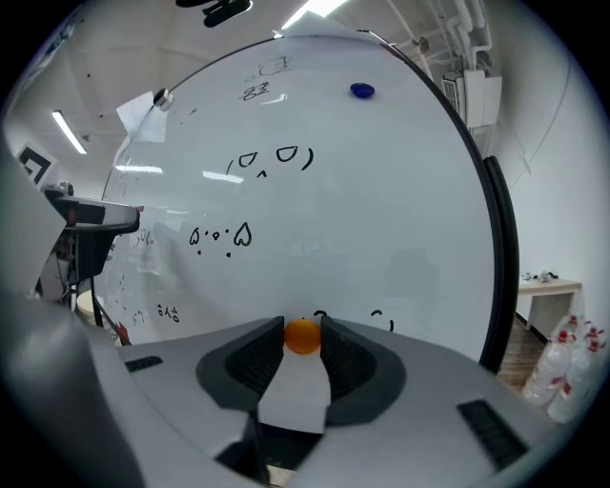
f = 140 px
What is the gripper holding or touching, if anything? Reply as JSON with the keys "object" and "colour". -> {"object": "small round object", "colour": "orange"}
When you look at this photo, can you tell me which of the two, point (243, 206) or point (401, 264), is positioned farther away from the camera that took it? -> Point (243, 206) is deeper.
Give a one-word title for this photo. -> Whiteboard
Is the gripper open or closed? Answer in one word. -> Closed
